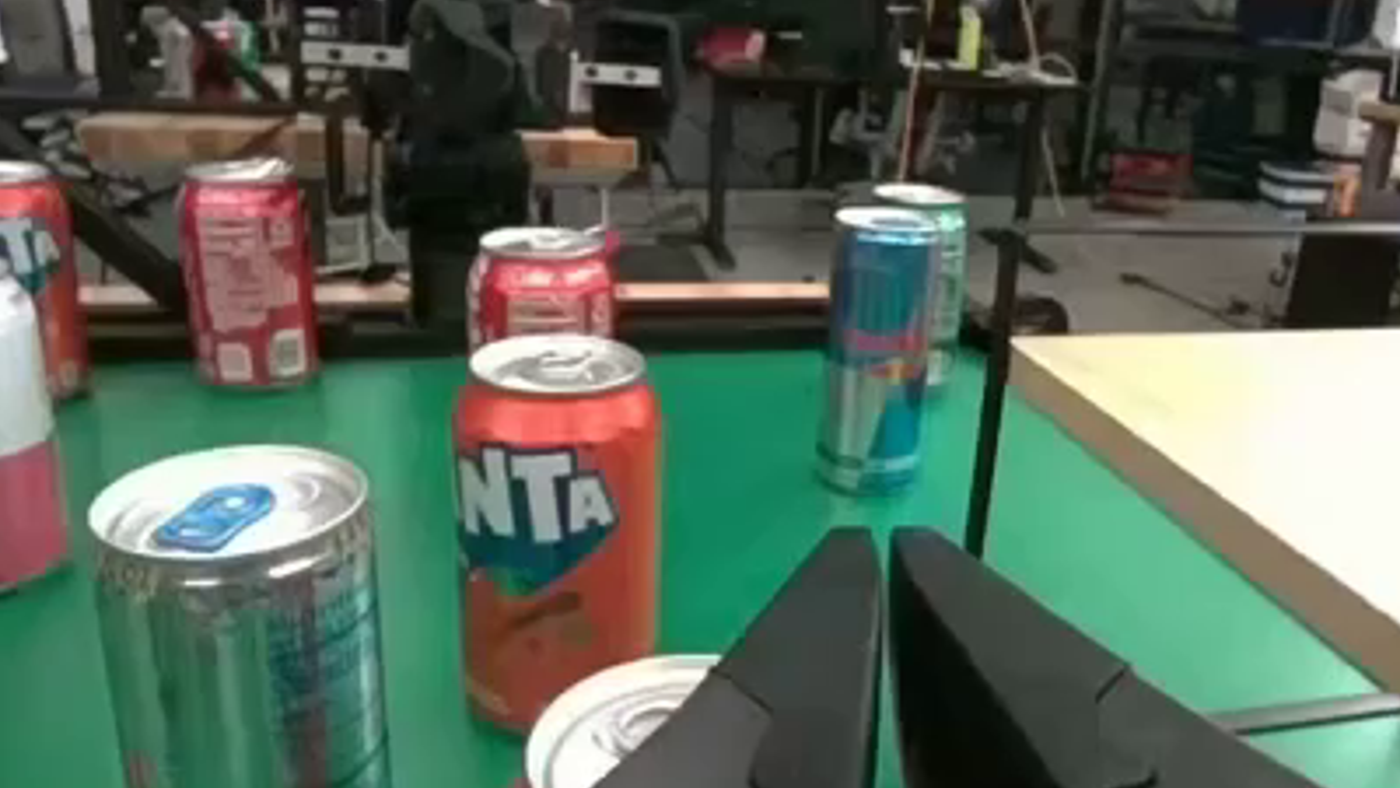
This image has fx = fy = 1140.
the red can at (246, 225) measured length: 4.9 inches.
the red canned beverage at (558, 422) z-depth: 13.2 inches.
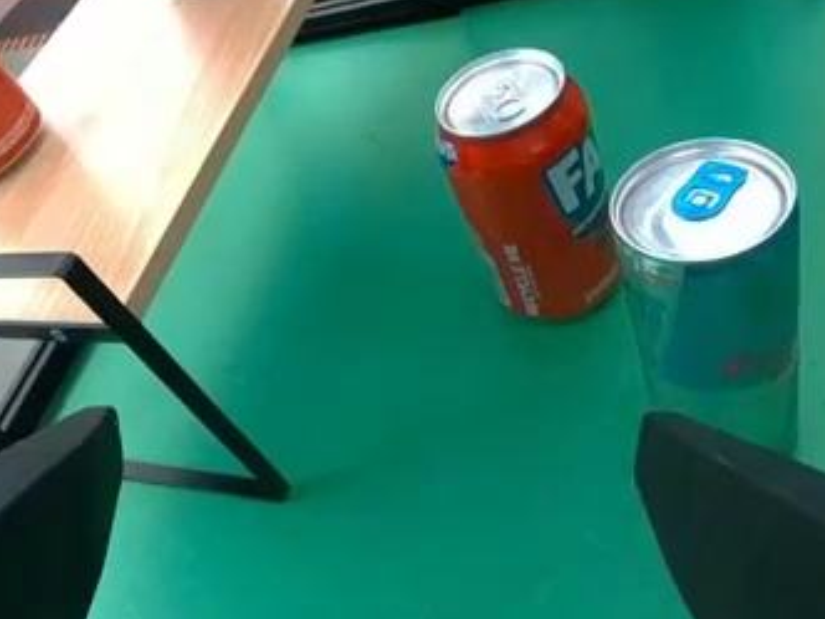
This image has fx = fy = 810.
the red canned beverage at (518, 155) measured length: 5.1 inches.
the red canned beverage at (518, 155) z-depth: 12.8 inches.
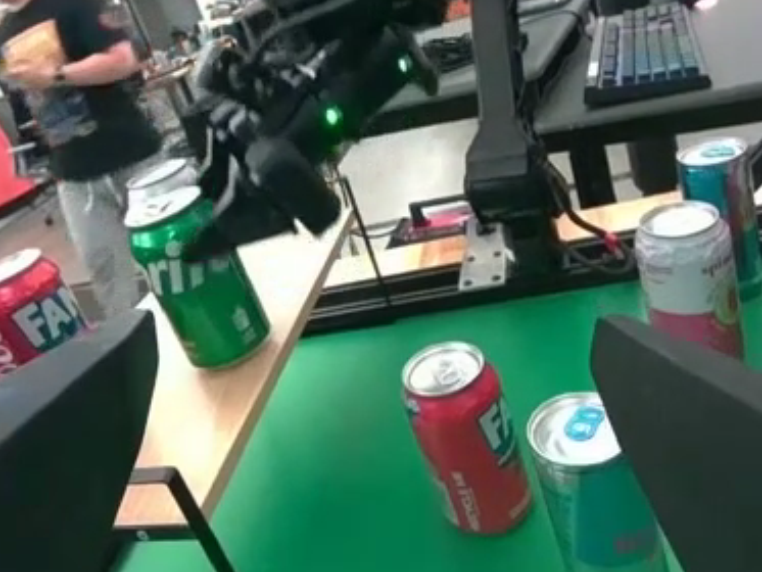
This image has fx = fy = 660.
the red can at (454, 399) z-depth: 16.2 inches.
